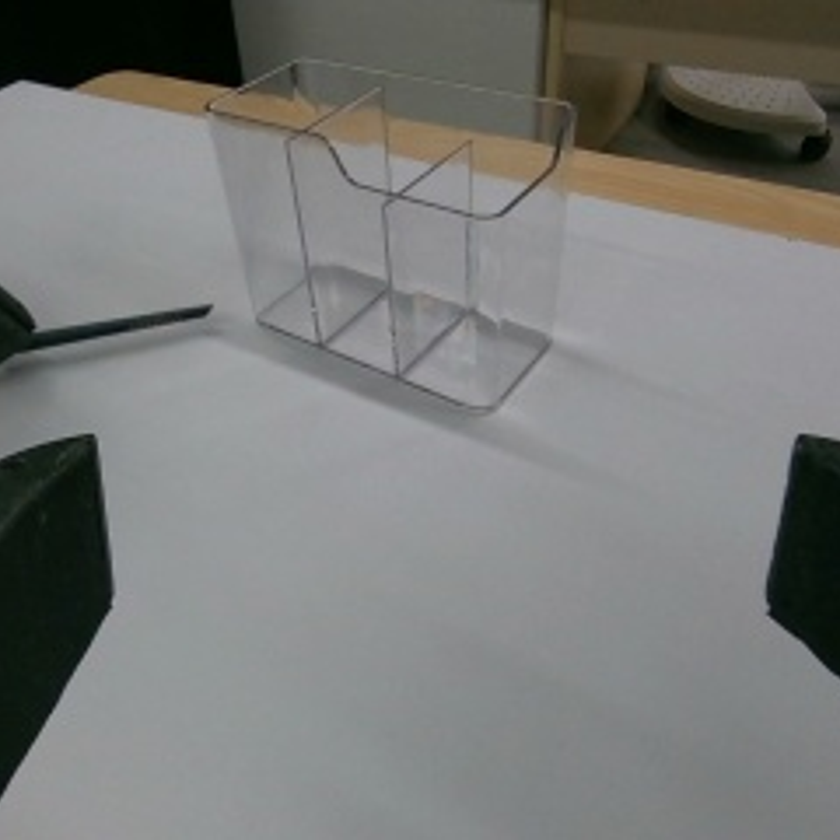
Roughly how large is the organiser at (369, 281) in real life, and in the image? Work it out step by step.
Physical size: about 13.1 cm
Opposite edges: (233, 207), (558, 261)
Size in pixels = sqrt((558 - 233)^2 + (261 - 207)^2) = 329 px
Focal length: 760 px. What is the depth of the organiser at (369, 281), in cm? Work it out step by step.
Depth = focal length * physical size / size in pixels = 760 * 13.1 / 329 = 30.3 cm
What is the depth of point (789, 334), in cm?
31.7
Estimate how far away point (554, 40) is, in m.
1.379
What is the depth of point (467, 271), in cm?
25.8
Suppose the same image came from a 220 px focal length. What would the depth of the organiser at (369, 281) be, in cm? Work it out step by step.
Depth = focal length * physical size / size in pixels = 220 * 13.1 / 329 = 8.8 cm
